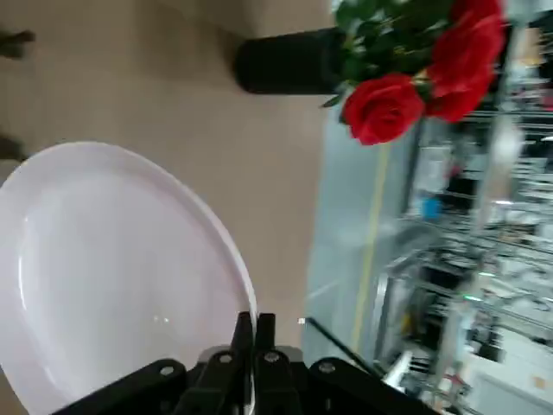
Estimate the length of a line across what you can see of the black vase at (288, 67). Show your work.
Physical size ≈ 8.9 cm
Endpoints: (287, 34), (289, 93)
Size in the image = √((289 − 287)² + (93 − 34)²) = 59 px
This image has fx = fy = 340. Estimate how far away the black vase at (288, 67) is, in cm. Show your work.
Depth = focal length × physical size ÷ size in the image = 340 × 8.9 ÷ 59 = 51.3 cm
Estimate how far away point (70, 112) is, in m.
0.409
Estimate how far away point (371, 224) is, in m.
3.057
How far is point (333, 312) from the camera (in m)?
2.849
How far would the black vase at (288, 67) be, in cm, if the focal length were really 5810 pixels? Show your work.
Depth = focal length × physical size ÷ size in the image = 5810 × 8.9 ÷ 59 = 876.4 cm
